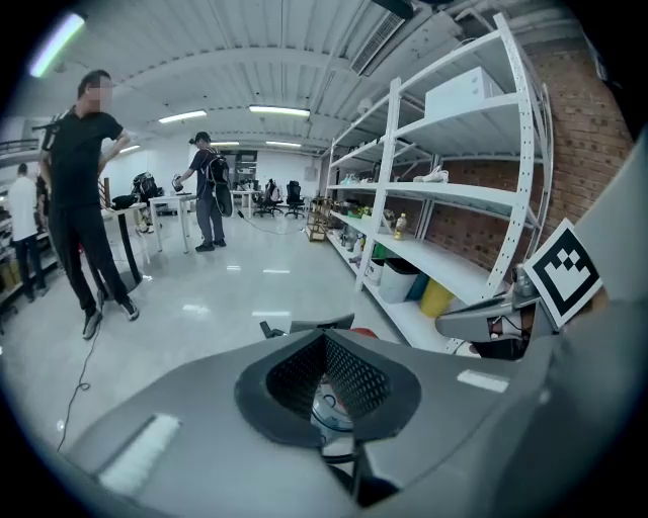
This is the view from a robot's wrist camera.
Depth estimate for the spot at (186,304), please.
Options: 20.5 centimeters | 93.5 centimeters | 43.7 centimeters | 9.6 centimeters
93.5 centimeters
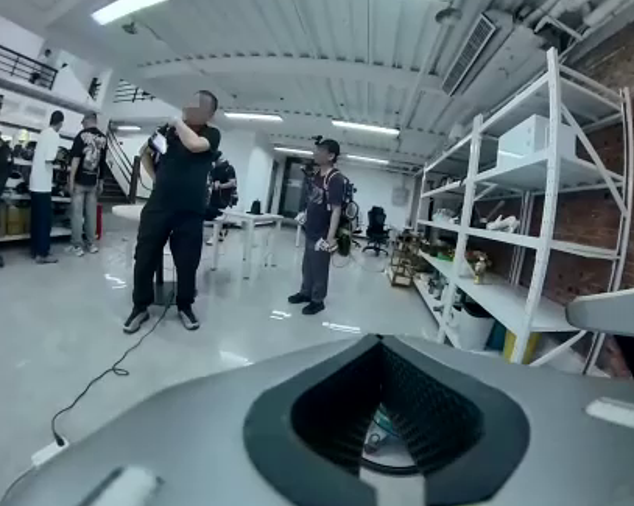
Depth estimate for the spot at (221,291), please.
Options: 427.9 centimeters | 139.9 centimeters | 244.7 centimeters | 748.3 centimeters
244.7 centimeters
